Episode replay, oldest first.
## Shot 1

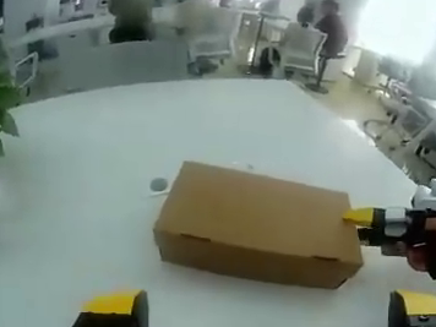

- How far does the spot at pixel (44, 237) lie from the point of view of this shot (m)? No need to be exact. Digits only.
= 0.39
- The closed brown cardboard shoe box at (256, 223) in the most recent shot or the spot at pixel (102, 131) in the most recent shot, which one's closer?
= closed brown cardboard shoe box at (256, 223) in the most recent shot
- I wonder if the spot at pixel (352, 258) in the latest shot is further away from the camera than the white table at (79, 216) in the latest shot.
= No
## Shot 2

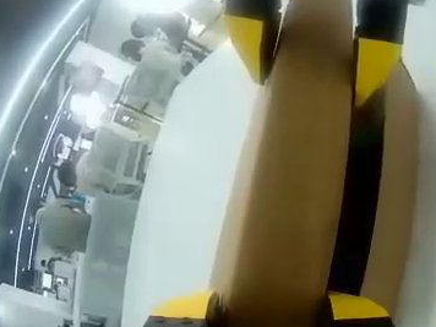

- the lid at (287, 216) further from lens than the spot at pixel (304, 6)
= No
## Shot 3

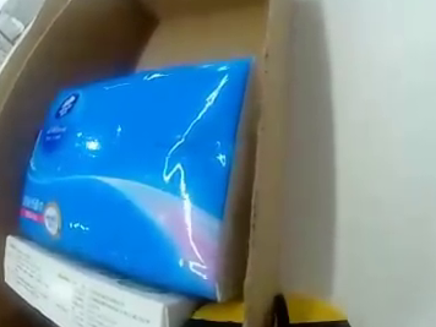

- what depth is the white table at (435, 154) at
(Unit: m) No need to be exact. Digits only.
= 0.11
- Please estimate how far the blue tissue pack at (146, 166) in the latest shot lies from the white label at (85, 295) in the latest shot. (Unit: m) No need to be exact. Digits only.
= 0.06
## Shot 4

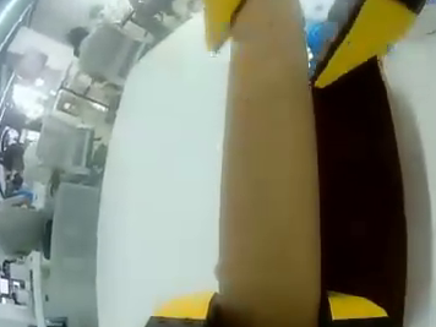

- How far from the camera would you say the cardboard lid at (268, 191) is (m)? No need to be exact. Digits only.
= 0.09
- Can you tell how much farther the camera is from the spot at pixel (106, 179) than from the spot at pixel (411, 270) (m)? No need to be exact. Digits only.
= 0.64
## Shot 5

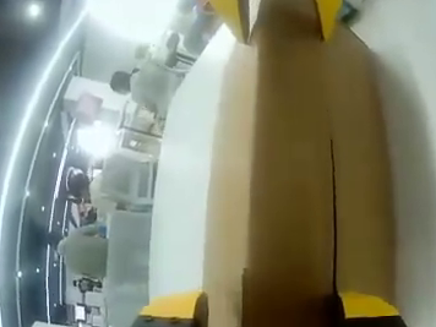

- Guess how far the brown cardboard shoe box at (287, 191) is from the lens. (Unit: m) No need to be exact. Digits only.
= 0.11
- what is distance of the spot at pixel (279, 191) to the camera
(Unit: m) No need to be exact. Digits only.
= 0.11
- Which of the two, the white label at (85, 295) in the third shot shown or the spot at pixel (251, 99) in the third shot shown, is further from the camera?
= spot at pixel (251, 99) in the third shot shown
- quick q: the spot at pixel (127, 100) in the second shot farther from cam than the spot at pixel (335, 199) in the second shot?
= Yes
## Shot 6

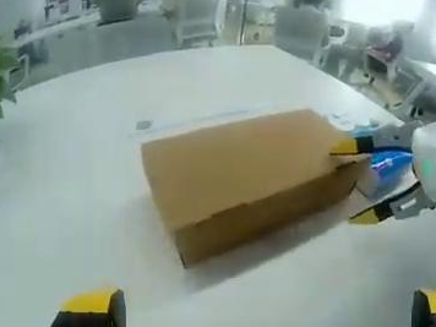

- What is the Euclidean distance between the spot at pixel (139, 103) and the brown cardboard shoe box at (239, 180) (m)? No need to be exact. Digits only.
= 0.47
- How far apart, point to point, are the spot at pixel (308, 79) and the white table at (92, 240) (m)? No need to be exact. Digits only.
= 0.80
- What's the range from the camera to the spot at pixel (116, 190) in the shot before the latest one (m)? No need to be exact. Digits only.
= 2.19
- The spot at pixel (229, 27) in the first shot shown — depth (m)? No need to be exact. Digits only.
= 2.35
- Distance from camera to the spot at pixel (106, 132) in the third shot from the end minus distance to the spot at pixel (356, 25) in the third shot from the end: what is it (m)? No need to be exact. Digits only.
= 3.13
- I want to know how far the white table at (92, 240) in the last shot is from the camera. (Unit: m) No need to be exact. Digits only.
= 0.34
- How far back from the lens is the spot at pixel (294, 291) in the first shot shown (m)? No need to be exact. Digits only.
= 0.36
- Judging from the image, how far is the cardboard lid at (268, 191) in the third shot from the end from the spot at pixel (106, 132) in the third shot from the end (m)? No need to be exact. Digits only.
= 3.48
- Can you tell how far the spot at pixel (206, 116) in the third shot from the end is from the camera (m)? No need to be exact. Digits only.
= 0.51
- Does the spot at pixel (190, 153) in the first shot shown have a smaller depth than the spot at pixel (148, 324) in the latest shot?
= No
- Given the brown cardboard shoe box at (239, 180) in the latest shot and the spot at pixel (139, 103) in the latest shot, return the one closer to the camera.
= brown cardboard shoe box at (239, 180) in the latest shot
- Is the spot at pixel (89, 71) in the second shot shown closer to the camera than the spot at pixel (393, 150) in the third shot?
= No
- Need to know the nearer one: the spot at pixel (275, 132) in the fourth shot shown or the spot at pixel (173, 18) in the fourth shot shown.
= spot at pixel (275, 132) in the fourth shot shown
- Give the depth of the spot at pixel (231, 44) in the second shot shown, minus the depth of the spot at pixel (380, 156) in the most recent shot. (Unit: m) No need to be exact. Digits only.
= 0.31
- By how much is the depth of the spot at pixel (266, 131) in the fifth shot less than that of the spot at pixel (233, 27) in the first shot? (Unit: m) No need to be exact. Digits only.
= 2.25
